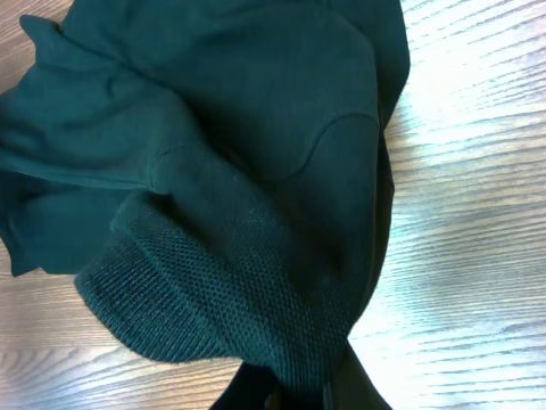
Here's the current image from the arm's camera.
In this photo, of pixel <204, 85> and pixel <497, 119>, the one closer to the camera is pixel <497, 119>.
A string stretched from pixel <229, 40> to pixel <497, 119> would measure 0.23 m.
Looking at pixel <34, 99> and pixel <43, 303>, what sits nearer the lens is pixel <34, 99>.
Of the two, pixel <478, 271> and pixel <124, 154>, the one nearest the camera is pixel <478, 271>.
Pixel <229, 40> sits 0.32 m from the camera.
